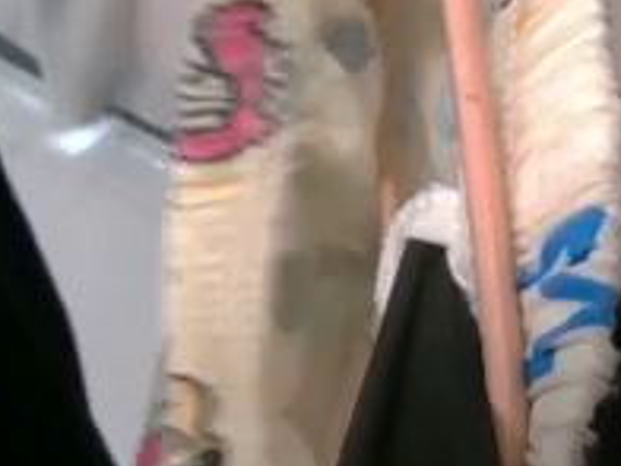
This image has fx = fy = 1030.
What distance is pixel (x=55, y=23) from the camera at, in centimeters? 141.3 centimeters from the camera.
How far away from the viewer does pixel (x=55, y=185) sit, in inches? 58.5 inches or so.
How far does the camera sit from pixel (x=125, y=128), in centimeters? Close to 153.4 centimeters.
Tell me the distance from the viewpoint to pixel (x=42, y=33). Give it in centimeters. Estimated at 142.1 centimeters.
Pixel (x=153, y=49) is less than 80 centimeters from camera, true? No.
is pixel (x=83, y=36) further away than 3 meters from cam No.
